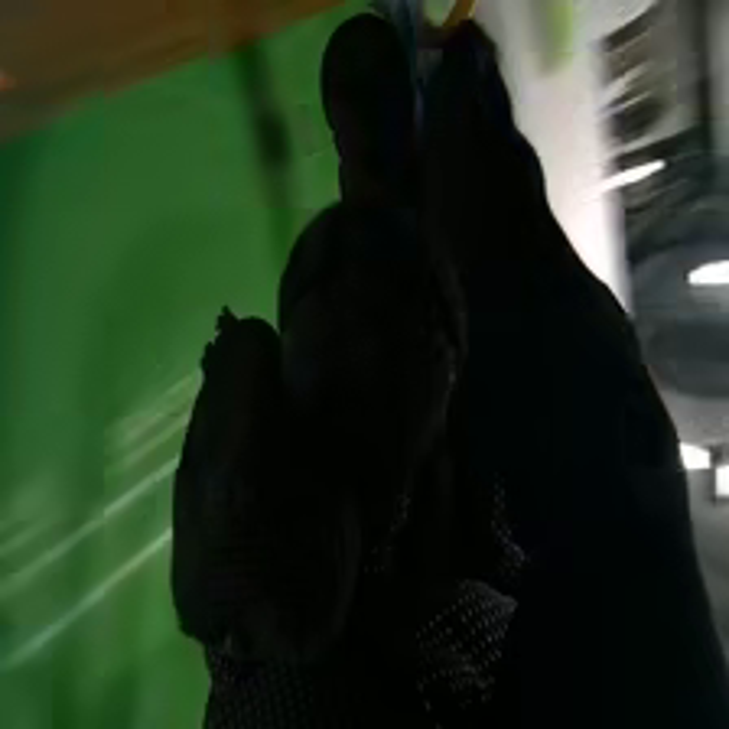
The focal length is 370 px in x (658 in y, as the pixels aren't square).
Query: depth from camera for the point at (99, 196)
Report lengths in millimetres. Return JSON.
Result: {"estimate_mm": 322}
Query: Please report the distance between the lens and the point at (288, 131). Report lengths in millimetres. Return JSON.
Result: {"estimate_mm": 390}
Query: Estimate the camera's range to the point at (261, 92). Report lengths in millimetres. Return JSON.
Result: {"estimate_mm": 375}
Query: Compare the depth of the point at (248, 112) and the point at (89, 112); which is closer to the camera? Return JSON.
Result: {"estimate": "point at (89, 112)"}
